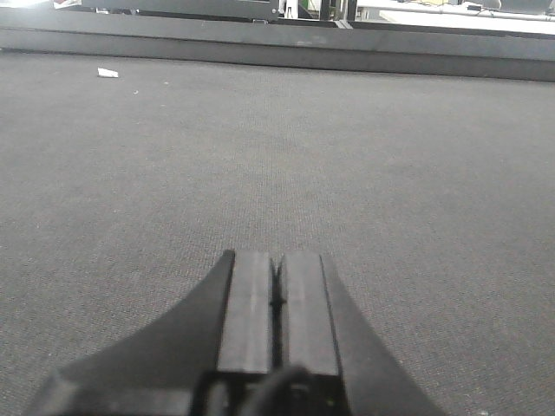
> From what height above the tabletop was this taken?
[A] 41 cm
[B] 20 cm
B
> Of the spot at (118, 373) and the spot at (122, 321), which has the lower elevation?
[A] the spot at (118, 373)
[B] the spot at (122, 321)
B
